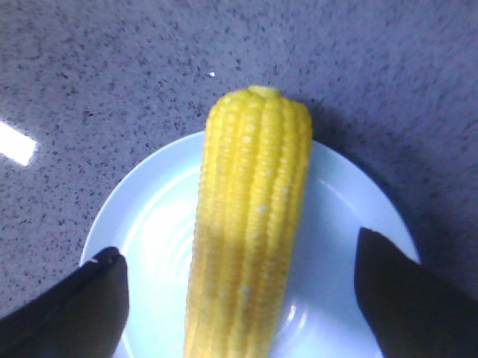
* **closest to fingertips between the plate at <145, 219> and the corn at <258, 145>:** The corn.
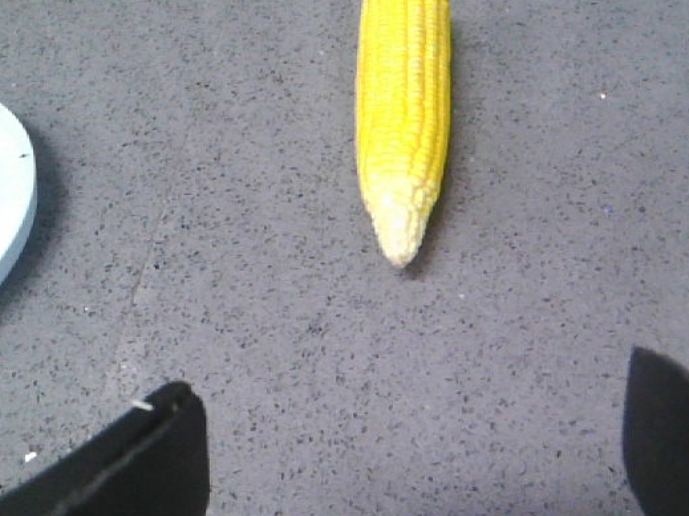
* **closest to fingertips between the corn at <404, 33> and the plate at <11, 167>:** The corn.
